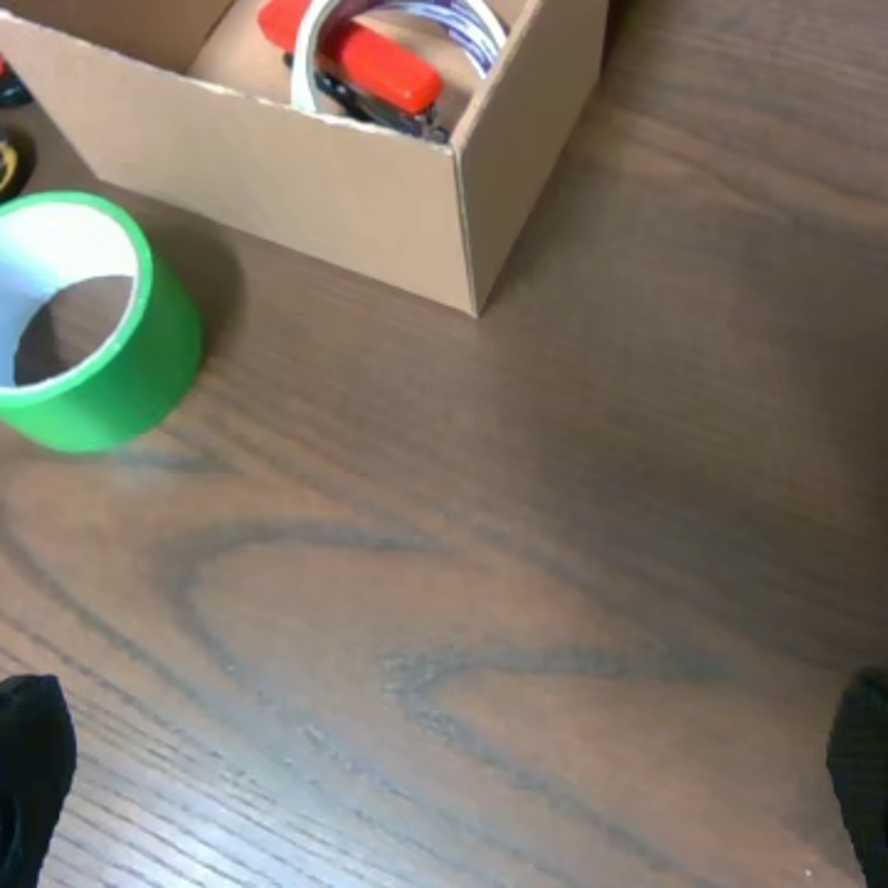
Q: To put a marker next to the red box cutter on the side farthest from the green tape roll, should it go on the right or left of the red box cutter in the photo?
[A] right
[B] left
A: [A]
Q: In Hebrew reading order, which of the red box cutter or the green tape roll would be read last?
[A] the green tape roll
[B] the red box cutter
A: [A]
